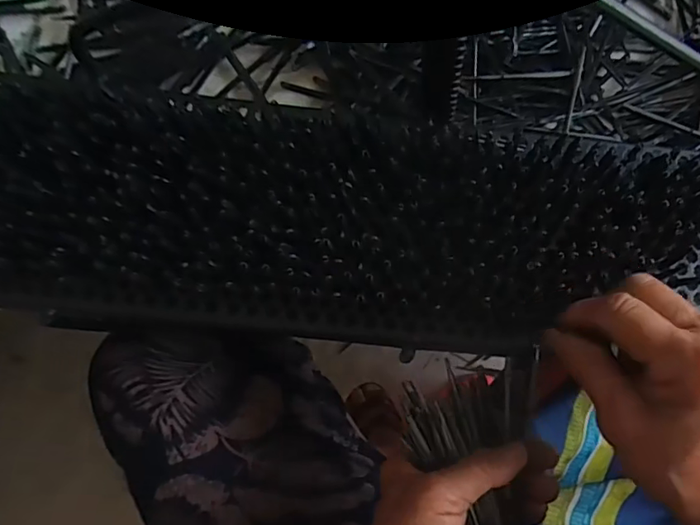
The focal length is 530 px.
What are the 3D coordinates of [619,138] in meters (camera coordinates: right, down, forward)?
(0.215, -0.099, 0.396)

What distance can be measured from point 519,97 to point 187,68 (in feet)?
0.84

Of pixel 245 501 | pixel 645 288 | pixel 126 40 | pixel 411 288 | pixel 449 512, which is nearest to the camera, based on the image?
pixel 645 288

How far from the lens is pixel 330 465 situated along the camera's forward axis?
39.1cm

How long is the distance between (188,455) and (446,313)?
0.625 feet

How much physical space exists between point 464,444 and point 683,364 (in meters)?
0.13

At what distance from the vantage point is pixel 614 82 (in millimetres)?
395

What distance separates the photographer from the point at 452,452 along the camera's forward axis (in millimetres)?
285

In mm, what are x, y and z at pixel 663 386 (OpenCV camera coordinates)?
(130, 52, 199)

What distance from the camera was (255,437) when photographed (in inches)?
14.79

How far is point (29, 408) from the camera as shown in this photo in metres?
1.03

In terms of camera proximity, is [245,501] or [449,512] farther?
[245,501]

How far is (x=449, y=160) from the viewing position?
0.979ft

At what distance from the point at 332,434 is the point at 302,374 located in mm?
56

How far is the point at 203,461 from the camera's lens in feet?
1.18

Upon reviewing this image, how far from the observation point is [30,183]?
0.33m

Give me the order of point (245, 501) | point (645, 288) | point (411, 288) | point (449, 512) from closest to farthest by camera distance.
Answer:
point (645, 288), point (449, 512), point (411, 288), point (245, 501)

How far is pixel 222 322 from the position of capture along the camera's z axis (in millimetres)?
335

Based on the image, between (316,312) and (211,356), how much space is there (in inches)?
4.28

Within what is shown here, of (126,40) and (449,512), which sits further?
(126,40)

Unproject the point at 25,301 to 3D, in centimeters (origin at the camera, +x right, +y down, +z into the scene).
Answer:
(-18.1, 2.4, 34.9)

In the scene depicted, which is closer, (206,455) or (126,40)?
(206,455)

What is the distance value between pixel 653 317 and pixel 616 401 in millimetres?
42
